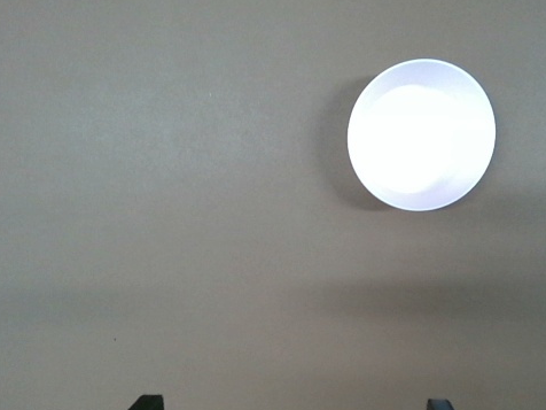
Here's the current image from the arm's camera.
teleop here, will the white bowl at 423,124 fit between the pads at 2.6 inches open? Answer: no
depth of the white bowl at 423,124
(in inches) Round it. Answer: ~16 inches
